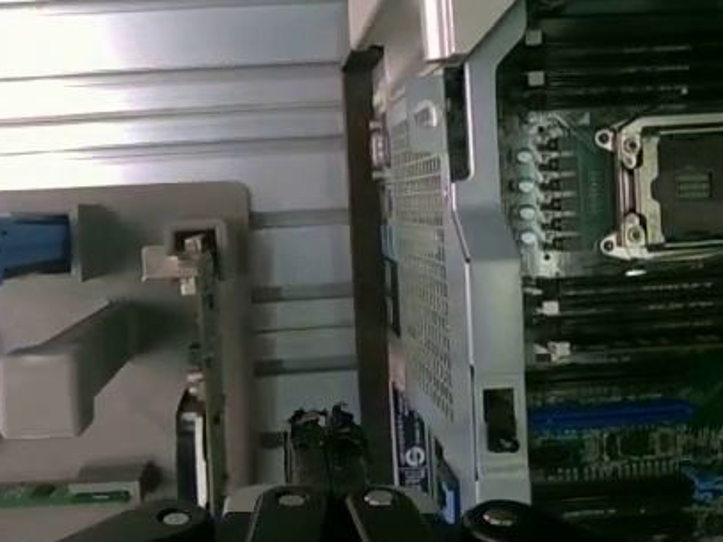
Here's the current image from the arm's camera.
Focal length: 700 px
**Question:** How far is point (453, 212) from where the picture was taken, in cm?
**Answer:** 23 cm.

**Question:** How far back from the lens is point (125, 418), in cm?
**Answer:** 37 cm.

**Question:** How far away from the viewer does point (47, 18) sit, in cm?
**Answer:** 35 cm.

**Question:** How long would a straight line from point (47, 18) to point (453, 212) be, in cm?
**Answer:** 26 cm.

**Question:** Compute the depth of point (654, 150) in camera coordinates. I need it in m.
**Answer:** 0.37 m.

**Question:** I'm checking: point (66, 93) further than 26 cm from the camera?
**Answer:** Yep.

